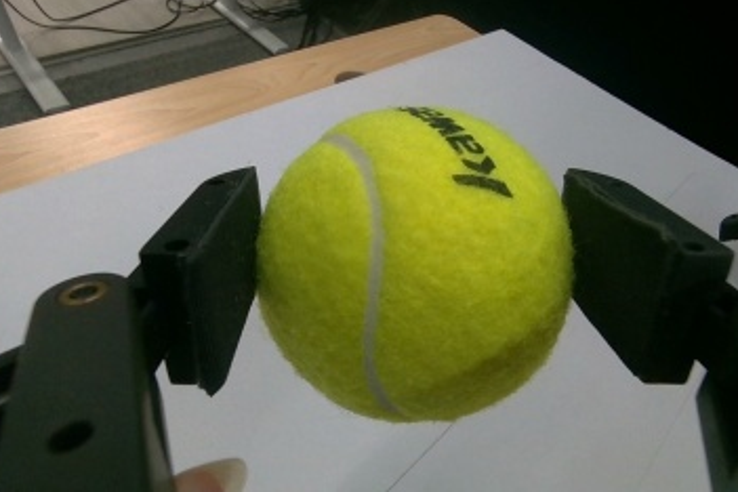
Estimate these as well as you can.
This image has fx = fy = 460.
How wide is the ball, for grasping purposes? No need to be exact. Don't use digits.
Two inches

